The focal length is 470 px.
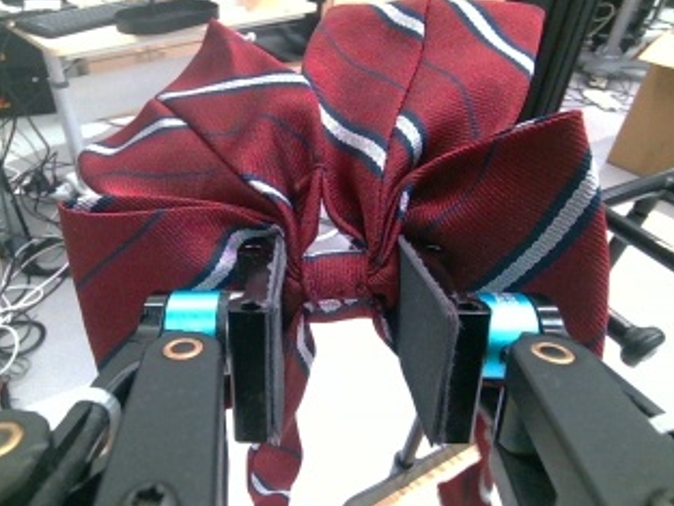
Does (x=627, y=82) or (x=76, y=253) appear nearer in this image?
(x=76, y=253)

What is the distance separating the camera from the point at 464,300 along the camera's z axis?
0.244 feet

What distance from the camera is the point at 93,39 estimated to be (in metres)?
1.012

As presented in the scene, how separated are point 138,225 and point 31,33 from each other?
48.92 inches

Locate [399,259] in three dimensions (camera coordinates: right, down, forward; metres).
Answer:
(0.012, 0.001, 0.093)

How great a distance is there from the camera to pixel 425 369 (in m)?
0.082

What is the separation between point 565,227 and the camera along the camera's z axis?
3.47 inches

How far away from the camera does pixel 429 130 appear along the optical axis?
0.093 metres

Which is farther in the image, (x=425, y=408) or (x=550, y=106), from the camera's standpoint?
(x=550, y=106)

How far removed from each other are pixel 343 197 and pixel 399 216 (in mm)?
13

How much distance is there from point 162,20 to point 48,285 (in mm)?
785

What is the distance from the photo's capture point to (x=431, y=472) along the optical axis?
27.6 cm

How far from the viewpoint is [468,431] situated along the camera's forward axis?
0.079 meters

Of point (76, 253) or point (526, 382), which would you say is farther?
point (76, 253)

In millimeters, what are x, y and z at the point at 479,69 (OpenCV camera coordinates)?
(28, -36, 96)

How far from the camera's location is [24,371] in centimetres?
103.9

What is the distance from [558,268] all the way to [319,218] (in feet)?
0.153
